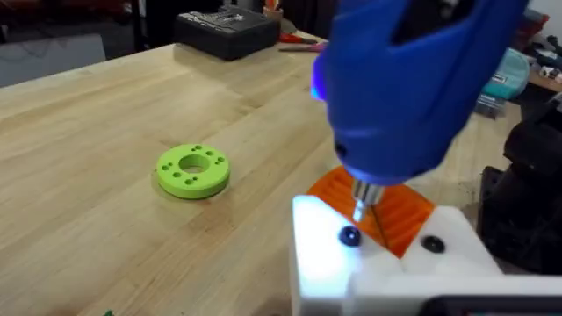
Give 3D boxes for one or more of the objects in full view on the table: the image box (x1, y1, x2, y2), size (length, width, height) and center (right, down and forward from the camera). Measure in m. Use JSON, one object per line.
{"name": "green round disc", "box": [156, 144, 230, 199], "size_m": [0.082, 0.080, 0.021], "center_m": [-0.108, 0.020, 0.397]}

